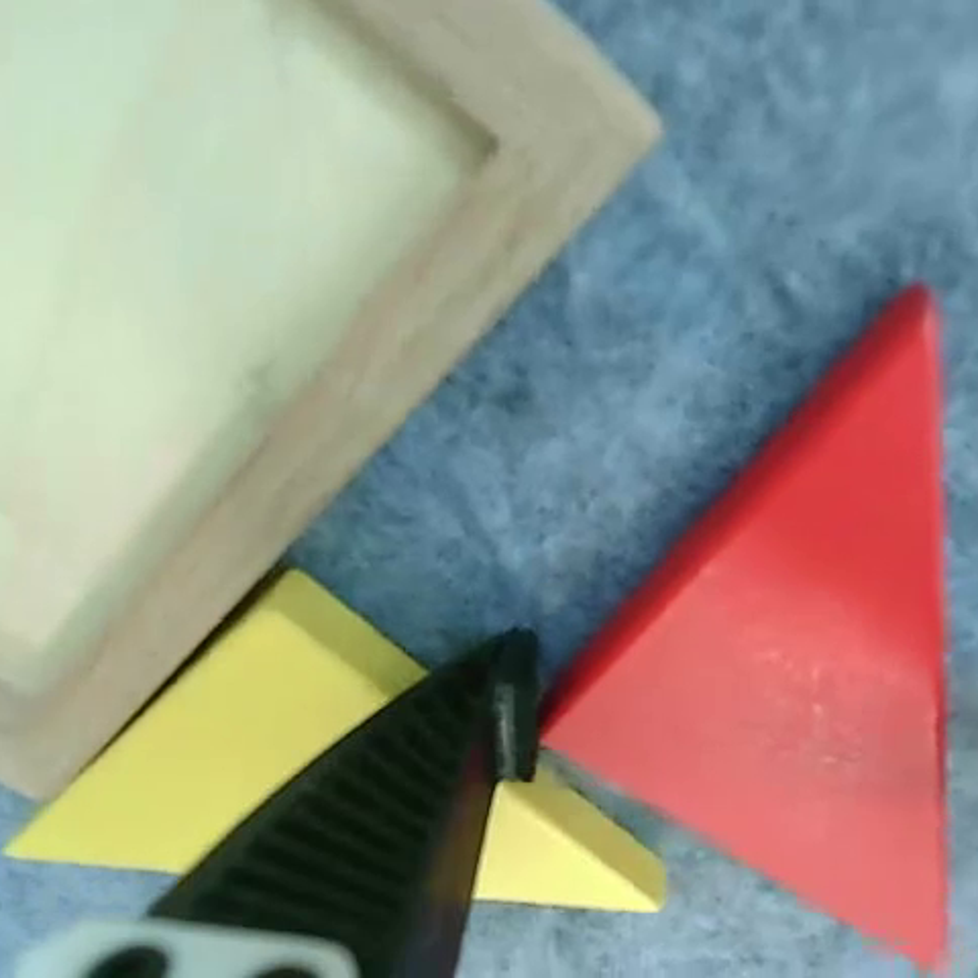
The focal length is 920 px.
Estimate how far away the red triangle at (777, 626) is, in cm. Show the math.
Real size ≈ 3.8 cm
Endpoints: (604, 626), (946, 626)
Size in the image = 946 − 604 = 342 px
Depth = focal length × real size / size in the image = 920 × 3.8 / 342 = 10.2 cm
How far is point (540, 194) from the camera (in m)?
0.08
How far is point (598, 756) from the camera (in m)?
0.11
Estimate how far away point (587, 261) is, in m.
0.09
